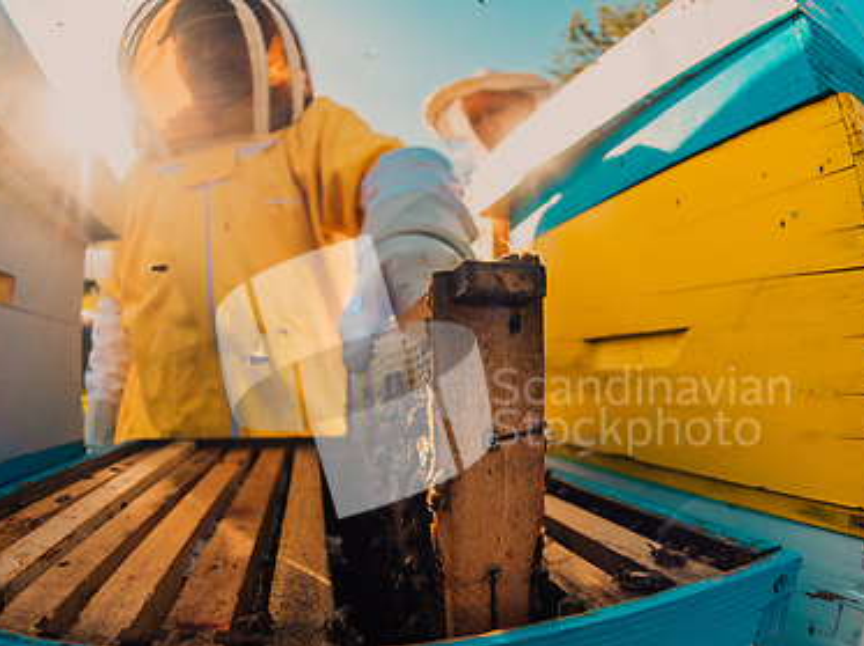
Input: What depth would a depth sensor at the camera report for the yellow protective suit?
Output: approx. 94.7 cm
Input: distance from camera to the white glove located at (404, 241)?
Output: approx. 68.5 cm
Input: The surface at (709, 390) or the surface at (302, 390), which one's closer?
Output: the surface at (709, 390)
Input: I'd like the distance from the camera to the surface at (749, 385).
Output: approx. 53.9 cm
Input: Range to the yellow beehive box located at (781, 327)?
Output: approx. 51.3 cm
